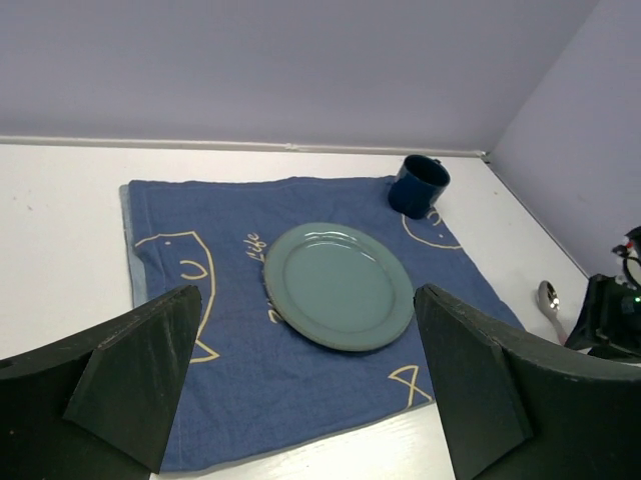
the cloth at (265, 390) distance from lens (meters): 0.428
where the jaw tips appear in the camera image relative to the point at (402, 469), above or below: above
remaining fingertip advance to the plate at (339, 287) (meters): 0.221
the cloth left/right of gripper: left
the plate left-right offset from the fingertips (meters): 0.029 to the right
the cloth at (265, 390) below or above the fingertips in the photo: below
